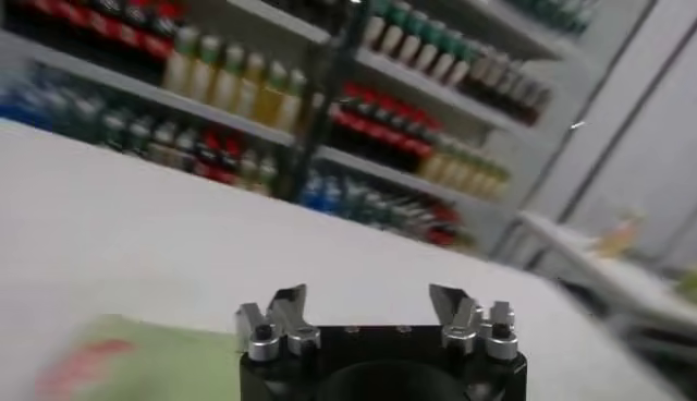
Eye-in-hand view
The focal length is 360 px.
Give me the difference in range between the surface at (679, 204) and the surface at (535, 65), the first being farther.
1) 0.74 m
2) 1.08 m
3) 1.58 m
2
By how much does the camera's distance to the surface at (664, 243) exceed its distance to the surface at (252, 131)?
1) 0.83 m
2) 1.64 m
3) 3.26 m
2
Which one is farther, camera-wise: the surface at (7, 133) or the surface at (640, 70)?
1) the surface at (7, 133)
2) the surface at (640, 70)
2
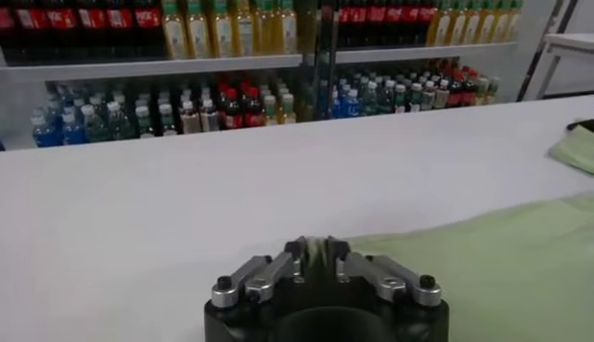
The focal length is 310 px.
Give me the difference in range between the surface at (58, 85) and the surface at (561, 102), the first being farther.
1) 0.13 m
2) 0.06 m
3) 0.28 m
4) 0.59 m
4
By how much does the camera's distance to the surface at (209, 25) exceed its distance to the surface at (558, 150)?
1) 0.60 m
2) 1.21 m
1
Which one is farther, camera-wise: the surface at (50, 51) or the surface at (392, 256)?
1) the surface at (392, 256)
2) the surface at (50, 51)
2
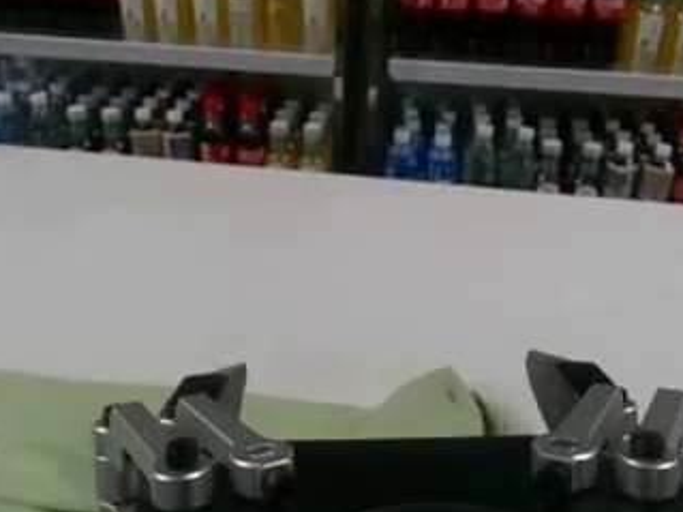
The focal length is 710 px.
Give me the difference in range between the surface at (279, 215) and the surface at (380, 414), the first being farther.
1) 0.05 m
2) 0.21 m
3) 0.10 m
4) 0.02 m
2
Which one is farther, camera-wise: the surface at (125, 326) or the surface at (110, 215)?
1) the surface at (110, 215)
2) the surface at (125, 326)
1
